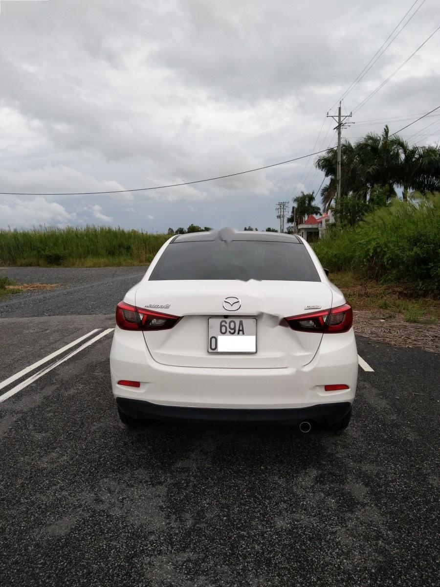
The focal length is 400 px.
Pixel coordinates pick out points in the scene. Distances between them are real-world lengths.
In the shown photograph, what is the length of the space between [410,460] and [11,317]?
26.6ft

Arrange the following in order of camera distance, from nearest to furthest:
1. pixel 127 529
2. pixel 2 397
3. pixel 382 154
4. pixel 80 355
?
pixel 127 529
pixel 2 397
pixel 80 355
pixel 382 154

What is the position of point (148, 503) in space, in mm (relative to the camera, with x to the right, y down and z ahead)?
(-397, 1165, 2229)

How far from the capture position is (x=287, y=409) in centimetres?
235

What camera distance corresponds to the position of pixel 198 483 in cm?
242

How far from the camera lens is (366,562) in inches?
71.6

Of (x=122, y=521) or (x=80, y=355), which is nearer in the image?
(x=122, y=521)

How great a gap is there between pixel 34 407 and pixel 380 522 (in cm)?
290

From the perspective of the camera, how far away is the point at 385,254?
10.0 m

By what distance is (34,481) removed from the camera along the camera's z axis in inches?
96.7

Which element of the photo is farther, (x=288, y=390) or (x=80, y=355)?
(x=80, y=355)

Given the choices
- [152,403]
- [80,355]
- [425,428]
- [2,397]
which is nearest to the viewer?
[152,403]

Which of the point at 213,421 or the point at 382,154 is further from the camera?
the point at 382,154

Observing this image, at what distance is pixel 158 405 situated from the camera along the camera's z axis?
241 centimetres

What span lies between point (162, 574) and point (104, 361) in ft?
11.2

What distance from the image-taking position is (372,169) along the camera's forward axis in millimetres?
34469

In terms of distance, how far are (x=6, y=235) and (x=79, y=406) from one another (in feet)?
91.6

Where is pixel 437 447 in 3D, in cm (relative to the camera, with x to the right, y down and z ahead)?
(153, 109, 283)

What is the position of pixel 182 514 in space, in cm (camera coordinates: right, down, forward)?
(-20, 118, 214)

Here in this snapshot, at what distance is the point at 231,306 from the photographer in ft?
7.64

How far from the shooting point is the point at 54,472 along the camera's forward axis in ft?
8.37

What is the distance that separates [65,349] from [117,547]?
4.00 meters

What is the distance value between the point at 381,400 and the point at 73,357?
12.0 feet
